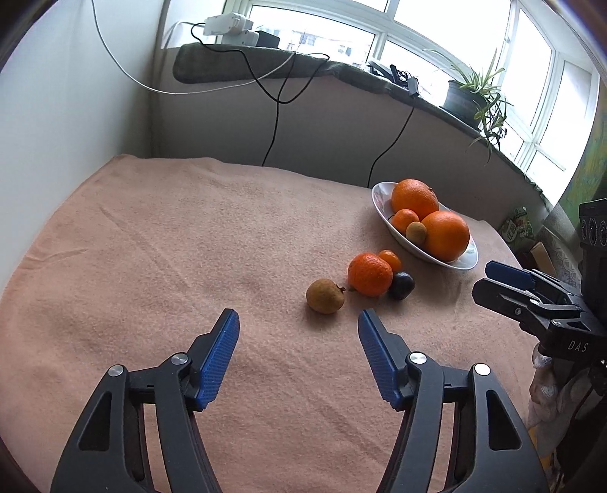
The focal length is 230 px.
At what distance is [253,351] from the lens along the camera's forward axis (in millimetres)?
143

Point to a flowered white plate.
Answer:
[379, 197]

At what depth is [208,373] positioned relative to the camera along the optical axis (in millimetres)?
70

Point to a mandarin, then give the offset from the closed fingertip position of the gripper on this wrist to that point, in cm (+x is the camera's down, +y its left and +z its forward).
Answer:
(370, 274), offset (-1.7, -5.9, 5.5)

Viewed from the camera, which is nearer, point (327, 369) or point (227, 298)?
point (327, 369)

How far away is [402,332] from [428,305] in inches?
2.32

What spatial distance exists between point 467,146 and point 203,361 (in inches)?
27.15

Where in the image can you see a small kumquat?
(391, 260)

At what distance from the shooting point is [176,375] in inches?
2.48

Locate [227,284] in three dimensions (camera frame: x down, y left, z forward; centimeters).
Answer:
(2.5, 5.7, 17.9)

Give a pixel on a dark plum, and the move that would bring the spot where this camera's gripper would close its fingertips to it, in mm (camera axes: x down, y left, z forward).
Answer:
(401, 285), offset (-5, -93, 66)

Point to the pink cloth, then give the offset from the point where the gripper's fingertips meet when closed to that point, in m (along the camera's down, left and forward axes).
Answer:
(171, 247), offset (-0.040, 0.115, 0.058)

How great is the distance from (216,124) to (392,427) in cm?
51.2

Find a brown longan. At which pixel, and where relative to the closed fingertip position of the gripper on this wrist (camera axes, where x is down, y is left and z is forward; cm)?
(325, 296), offset (-0.3, -2.0, 3.8)

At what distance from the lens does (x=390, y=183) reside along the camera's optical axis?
0.325 meters

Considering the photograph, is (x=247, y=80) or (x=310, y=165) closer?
(x=247, y=80)

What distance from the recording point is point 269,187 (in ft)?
0.939

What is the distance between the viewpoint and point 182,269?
0.176m

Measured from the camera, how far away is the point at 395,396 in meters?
0.062

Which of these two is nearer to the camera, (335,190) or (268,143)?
(335,190)

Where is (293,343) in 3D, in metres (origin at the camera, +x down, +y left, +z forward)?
(0.063, 0.004, 0.155)

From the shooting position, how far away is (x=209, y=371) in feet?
0.234

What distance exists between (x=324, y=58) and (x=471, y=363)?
519 mm
